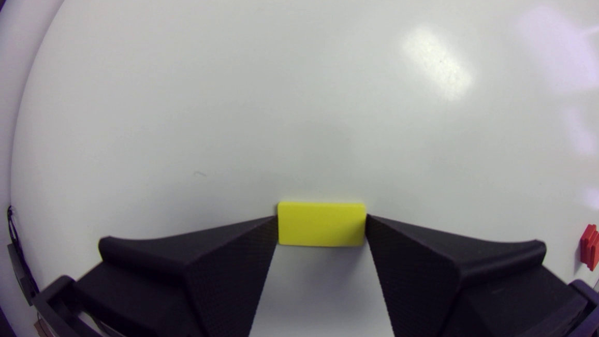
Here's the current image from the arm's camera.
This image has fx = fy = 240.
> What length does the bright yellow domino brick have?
0.043 meters.
